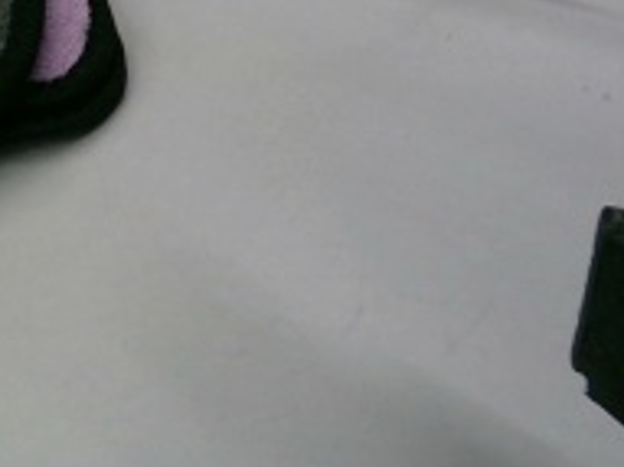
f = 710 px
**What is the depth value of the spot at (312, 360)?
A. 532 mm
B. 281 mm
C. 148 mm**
C. 148 mm

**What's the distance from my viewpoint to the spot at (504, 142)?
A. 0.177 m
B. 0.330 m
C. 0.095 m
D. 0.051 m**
A. 0.177 m

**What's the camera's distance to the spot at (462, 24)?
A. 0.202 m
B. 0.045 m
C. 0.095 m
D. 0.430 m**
A. 0.202 m

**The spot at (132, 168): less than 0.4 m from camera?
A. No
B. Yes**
B. Yes

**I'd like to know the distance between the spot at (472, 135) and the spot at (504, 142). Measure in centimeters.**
0.7 cm

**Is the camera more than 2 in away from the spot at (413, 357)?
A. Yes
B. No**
A. Yes

